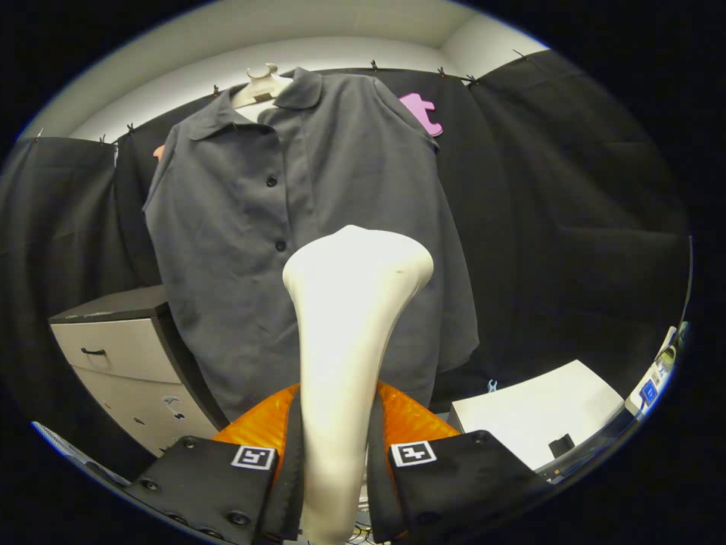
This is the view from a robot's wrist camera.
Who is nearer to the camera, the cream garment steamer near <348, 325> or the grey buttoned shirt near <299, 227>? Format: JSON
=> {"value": "cream garment steamer"}
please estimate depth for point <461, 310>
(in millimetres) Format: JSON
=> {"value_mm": 364}
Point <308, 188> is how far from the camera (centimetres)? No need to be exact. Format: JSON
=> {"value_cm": 30}
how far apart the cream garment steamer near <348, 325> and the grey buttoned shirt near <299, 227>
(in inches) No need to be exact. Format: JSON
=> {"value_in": 9}
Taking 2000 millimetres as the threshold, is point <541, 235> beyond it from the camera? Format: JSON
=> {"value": false}
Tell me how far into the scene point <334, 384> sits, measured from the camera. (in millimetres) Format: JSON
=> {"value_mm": 102}
